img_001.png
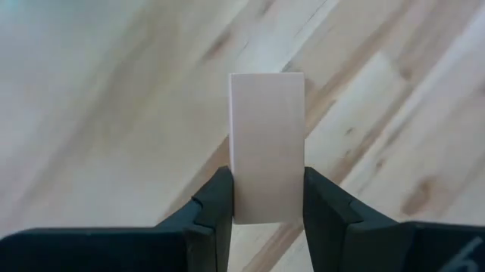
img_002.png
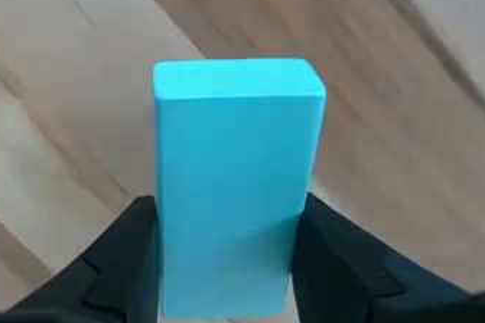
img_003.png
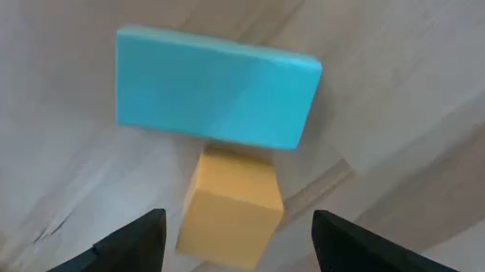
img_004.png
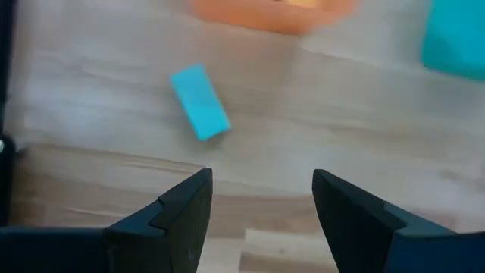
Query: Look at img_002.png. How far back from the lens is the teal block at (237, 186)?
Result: 8.8 centimetres
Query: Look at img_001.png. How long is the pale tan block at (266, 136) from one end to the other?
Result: 6.0 centimetres
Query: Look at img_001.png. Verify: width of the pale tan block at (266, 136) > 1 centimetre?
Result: yes
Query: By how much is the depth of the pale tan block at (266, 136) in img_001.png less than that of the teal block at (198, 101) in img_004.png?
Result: 10.5 centimetres
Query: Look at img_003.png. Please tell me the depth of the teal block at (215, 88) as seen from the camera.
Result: 9.0 centimetres
